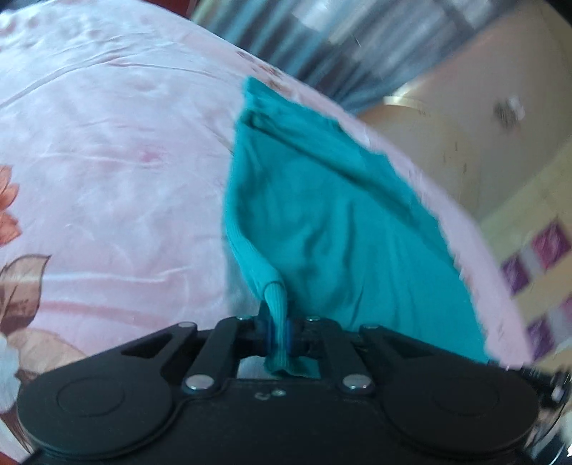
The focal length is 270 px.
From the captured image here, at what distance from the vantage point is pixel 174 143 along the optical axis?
20.5 centimetres

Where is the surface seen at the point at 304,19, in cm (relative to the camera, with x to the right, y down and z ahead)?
(16.0, -141.5, 122.7)

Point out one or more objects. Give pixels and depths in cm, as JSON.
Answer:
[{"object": "floral bedsheet", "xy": [107, 161], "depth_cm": 15.2}, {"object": "teal garment", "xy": [322, 222], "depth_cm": 26.3}]

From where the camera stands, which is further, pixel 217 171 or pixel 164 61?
pixel 164 61

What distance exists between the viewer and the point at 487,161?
1.912 m

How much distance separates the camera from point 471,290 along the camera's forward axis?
52.4 cm

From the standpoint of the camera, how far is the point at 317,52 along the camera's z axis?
4.536 feet

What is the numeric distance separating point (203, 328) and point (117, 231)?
7.5 centimetres

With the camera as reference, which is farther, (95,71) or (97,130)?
(95,71)

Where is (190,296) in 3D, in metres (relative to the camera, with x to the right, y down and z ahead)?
(-0.050, 0.030, 0.143)

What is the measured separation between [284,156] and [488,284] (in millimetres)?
835

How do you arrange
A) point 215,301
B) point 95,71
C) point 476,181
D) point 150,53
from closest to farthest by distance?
point 215,301 → point 95,71 → point 150,53 → point 476,181

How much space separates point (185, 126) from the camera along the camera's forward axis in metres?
0.228

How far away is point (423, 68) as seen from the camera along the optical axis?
1.387m

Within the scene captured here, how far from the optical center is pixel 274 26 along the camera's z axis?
1.261m

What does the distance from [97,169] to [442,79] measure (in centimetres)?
223.7

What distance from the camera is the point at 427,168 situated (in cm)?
203.3

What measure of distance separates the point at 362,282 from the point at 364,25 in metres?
1.794
